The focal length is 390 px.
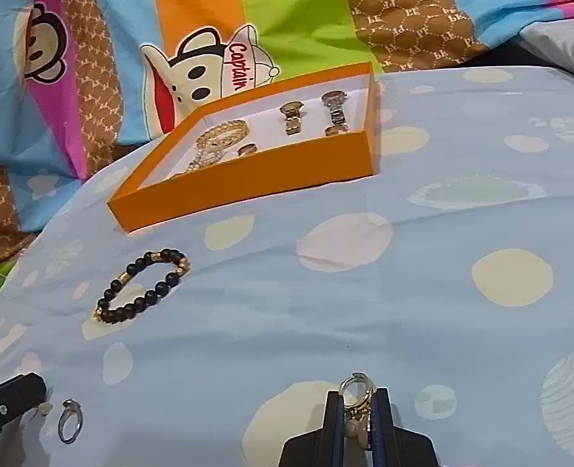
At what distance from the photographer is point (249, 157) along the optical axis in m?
0.250

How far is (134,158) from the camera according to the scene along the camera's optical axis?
0.500 metres

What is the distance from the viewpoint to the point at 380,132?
291 mm

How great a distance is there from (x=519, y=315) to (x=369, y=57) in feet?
1.527

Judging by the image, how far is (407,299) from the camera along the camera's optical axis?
154 mm

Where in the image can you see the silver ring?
(68, 421)

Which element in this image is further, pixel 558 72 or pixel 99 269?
pixel 558 72

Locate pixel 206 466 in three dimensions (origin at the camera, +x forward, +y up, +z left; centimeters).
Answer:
(12.6, -8.4, 3.4)

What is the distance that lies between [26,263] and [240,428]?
15.65 inches

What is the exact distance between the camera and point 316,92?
0.413 m

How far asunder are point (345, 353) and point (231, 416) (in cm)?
5.2

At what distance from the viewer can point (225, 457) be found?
0.126 m

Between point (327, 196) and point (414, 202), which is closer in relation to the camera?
point (414, 202)

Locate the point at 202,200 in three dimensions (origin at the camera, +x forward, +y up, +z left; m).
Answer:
(0.277, 0.024, 0.061)

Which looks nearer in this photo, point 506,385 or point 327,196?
point 506,385

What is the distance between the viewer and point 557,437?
8.5 centimetres

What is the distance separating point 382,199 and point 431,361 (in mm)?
110

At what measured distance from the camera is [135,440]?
0.148 metres
